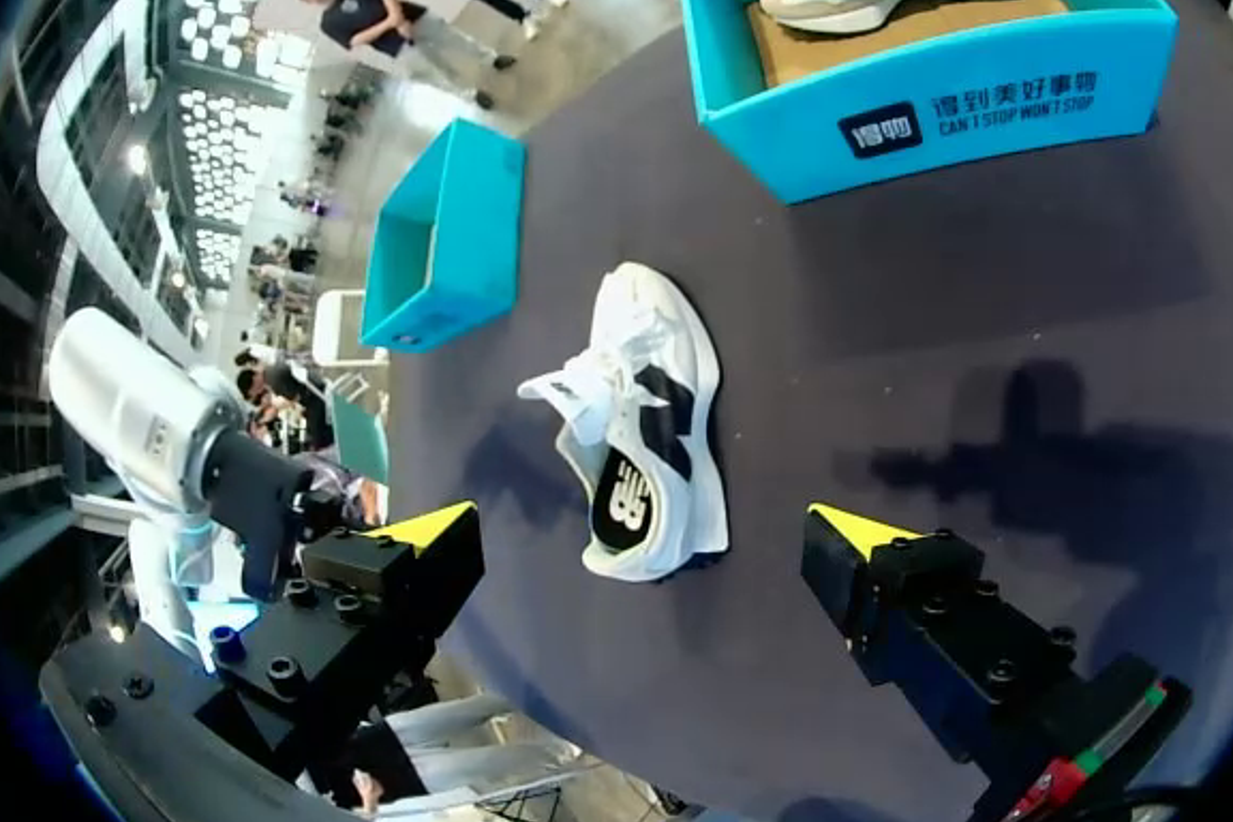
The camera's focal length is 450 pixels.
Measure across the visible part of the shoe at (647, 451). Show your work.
Real span ≈ 24.1 cm
Opposite edges: (593, 310), (689, 560)
Apparent span = √((689 - 593)² + (560 - 310)²) = 268 px
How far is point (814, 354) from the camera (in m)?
0.346
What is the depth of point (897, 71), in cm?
19.8
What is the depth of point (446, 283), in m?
0.544
